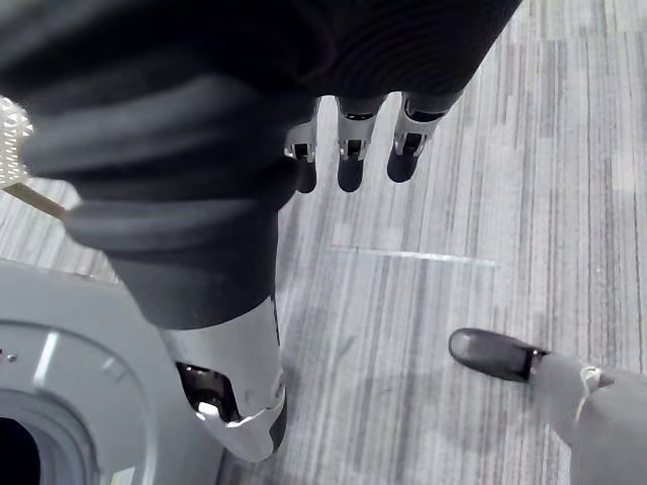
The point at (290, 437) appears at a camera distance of 58.3 cm.
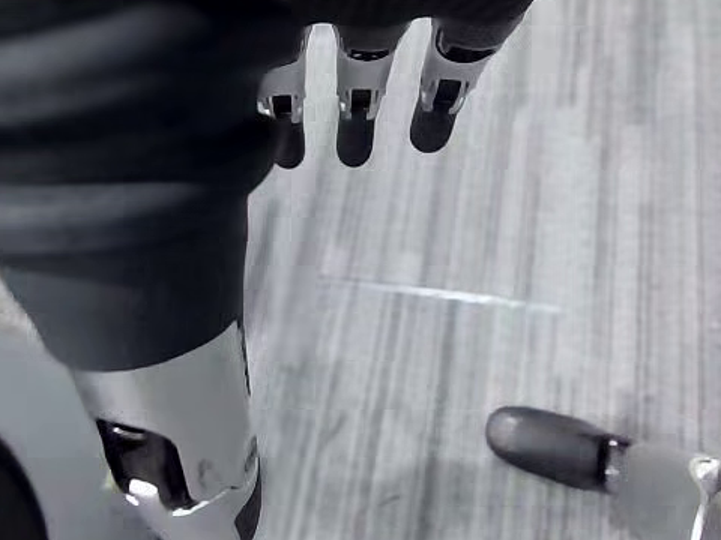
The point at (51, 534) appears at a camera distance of 42.3 cm.
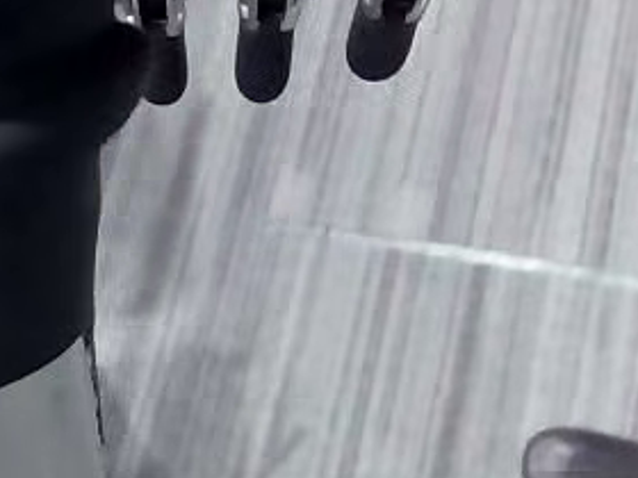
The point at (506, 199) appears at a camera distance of 63.6 cm.
